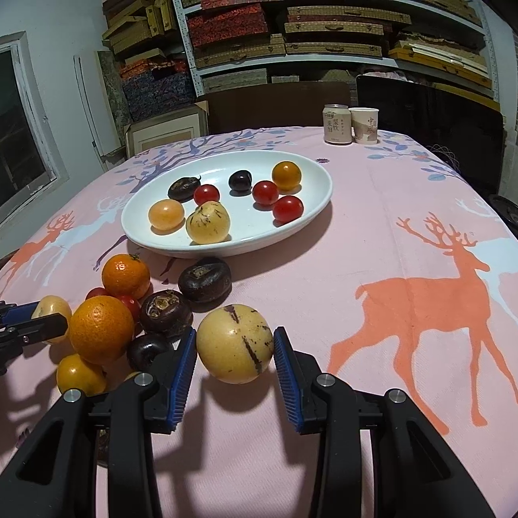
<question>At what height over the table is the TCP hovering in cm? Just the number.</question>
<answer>3.0</answer>
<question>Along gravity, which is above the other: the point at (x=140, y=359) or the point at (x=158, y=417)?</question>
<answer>point at (x=158, y=417)</answer>
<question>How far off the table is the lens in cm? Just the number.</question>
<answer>14.3</answer>
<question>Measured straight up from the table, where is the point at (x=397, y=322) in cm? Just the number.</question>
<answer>0.0</answer>
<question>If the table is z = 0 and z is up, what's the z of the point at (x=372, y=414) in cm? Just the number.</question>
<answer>5.8</answer>
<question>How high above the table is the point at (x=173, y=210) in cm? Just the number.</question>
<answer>2.7</answer>
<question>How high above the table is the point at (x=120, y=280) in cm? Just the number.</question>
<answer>3.0</answer>
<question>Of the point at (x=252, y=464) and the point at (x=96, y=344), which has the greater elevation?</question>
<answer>point at (x=96, y=344)</answer>
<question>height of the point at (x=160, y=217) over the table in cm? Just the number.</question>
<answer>2.5</answer>
